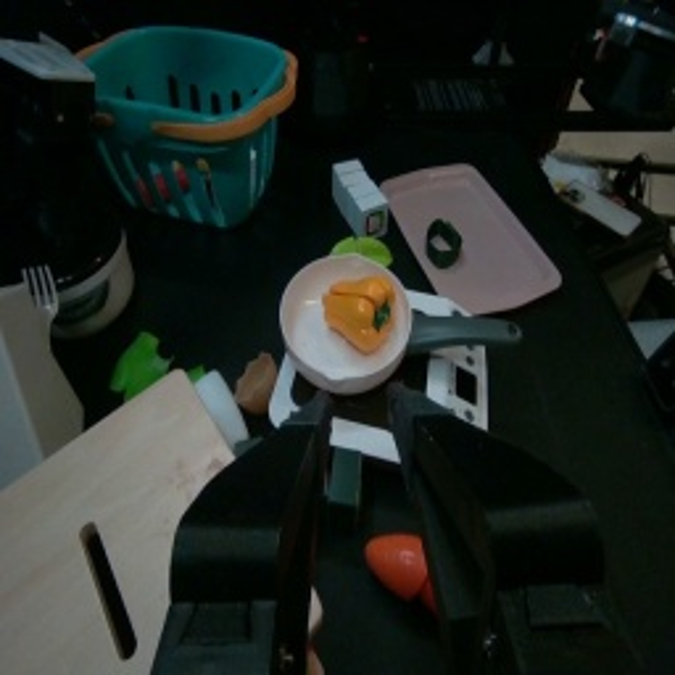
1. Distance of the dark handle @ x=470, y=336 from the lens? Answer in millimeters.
355 millimeters
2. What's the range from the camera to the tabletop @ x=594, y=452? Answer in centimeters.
35.6 centimeters
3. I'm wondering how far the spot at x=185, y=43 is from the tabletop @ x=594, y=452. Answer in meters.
0.669 meters
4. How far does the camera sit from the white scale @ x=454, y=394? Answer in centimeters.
35.2 centimeters
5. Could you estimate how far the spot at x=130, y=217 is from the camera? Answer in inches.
21.1 inches
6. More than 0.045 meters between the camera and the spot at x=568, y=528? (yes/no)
yes
